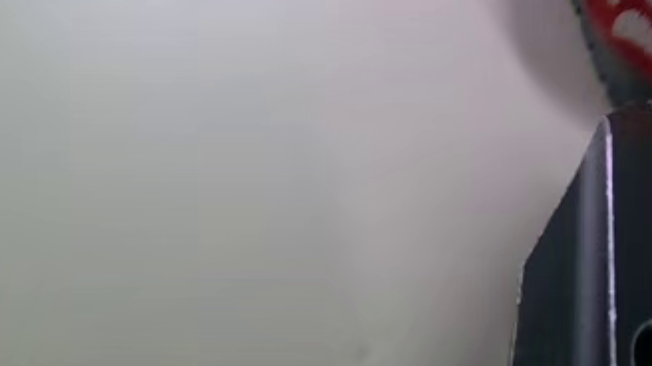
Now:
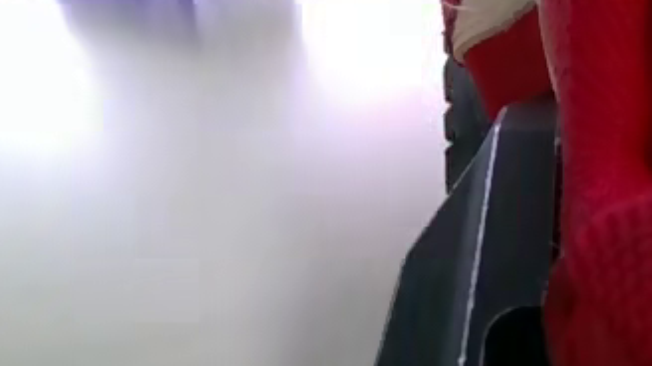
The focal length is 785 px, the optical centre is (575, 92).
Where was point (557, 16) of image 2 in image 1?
on the gripper
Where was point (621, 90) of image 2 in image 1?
moved
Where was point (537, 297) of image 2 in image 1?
on the gripper
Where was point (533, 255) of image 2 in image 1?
on the gripper
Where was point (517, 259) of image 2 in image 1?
on the gripper
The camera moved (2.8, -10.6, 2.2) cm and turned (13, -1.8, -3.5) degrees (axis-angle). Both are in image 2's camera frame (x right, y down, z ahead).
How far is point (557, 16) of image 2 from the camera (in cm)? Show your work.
Same point in image 1: it moves with the camera, so can't triangulate
Estimated depth ≈ 6.9 cm
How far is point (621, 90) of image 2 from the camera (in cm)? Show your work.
Same point in image 1: it moved, so can't triangulate
Estimated depth ≈ 6.3 cm
